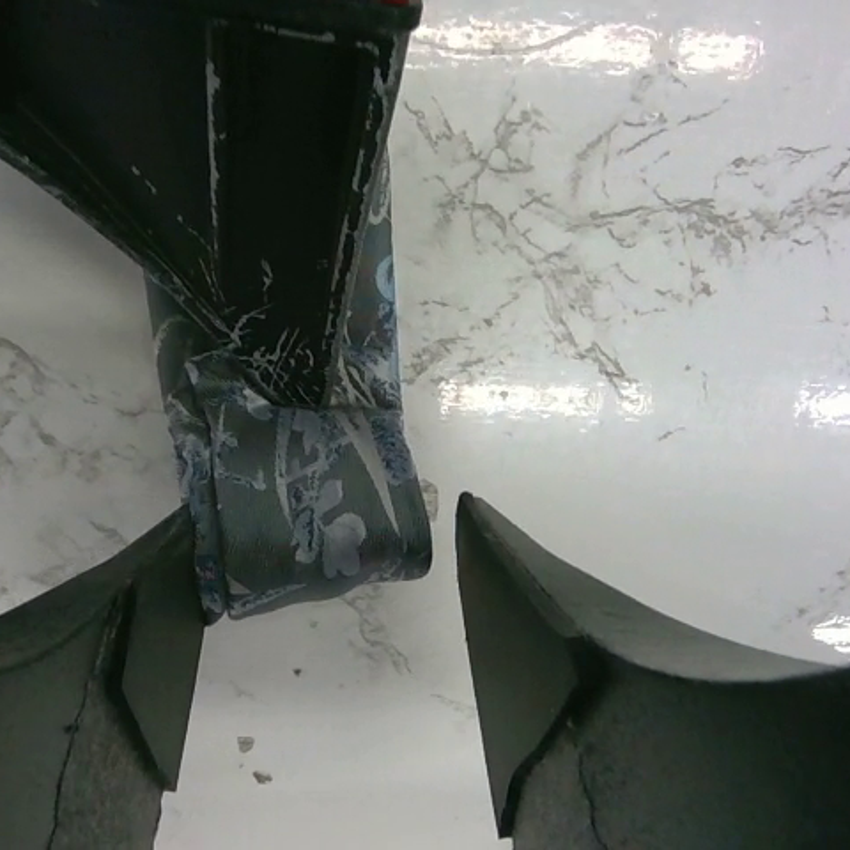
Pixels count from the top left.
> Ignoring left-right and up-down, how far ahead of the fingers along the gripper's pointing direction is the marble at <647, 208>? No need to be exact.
Roughly 2 inches.
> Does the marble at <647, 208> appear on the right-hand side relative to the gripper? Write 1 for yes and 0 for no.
1
